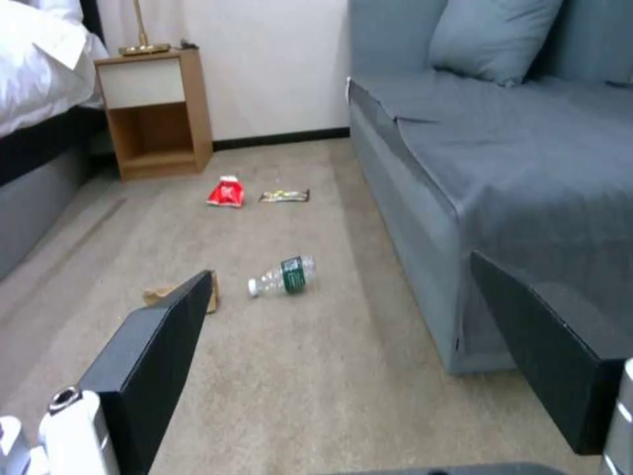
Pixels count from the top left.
What distance is the spot at pixel (300,220) from the camera at (inches)?
46.4
Depth of the spot at pixel (296,30) from the viewer (inches)?
69.2
Can you tell how far the spot at pixel (170,147) is from the camera (inches)?
69.8
The spot at pixel (539,33) is how far from the camera (inches)?
41.0
Compute the depth of the spot at pixel (35,377) in camera coordinates. Report lengths in inches.
27.4
How far does the camera sit from the spot at pixel (481,59) (inches)?
45.5
Is the spot at pixel (560,191) nearer than 9 inches to the camera or not? Write 1 for yes and 0 for no.
0
Between the spot at pixel (296,30) and the spot at pixel (35,377), how far is it (inches)?
62.1
